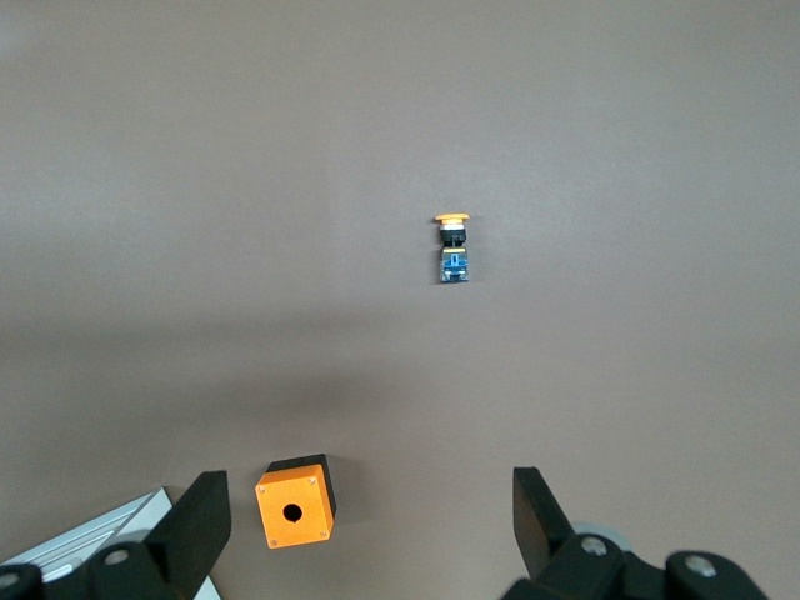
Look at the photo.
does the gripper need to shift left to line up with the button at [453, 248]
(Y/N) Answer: N
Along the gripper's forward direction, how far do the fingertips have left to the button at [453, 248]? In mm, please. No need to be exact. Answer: 388 mm
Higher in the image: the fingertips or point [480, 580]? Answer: the fingertips
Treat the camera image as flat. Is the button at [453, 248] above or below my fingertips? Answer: above
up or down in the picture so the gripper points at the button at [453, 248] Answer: up
